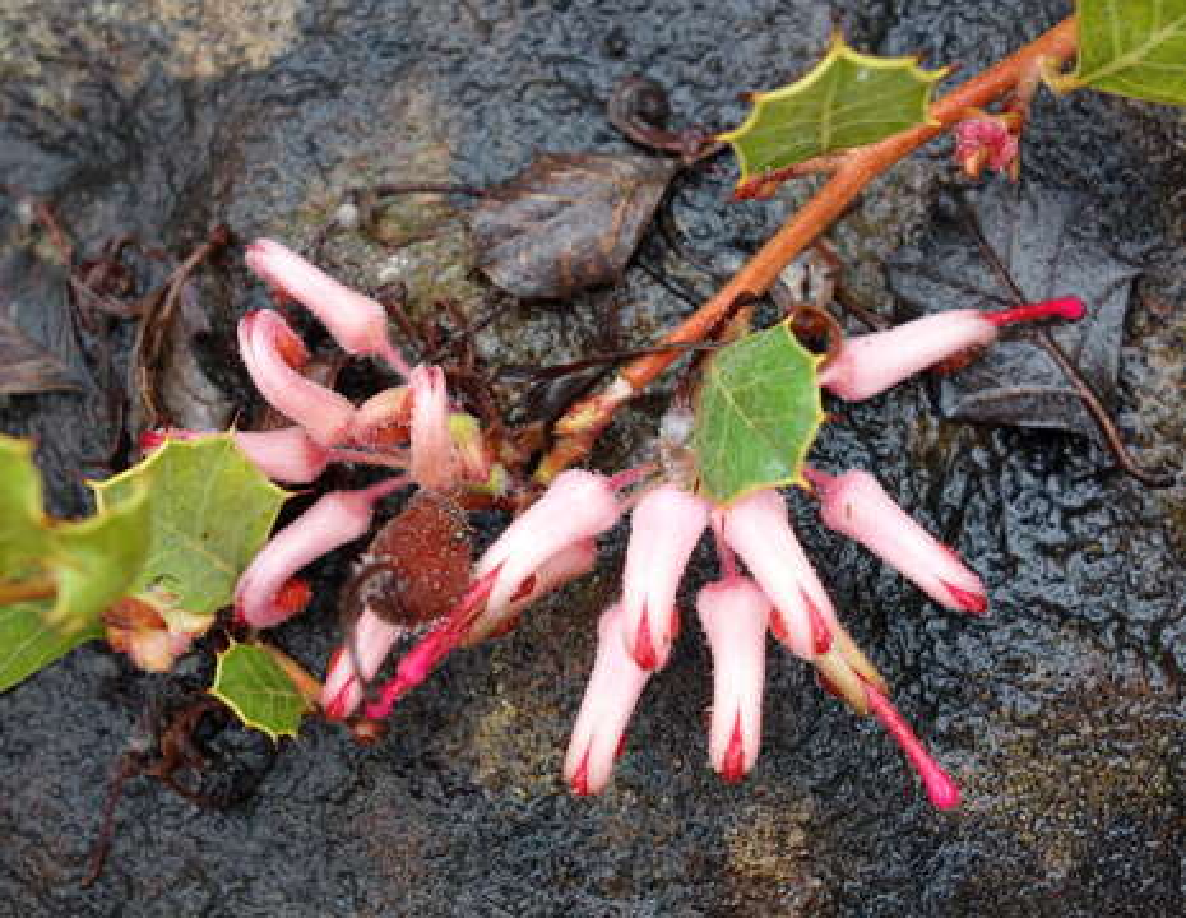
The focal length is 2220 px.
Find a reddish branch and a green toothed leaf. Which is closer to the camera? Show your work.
Reddish branch: pixel (802, 238), depth ≈ 22.1 cm
Green toothed leaf: pixel (830, 113), depth ≈ 19.8 cm
Depths: 19.8 < 22.1
Closer: green toothed leaf
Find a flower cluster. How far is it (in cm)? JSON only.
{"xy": [580, 518], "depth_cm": 19.9}
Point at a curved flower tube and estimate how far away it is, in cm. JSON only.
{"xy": [927, 345], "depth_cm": 20.5}
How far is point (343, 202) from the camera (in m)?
0.239
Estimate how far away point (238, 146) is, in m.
0.245
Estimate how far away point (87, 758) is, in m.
0.241
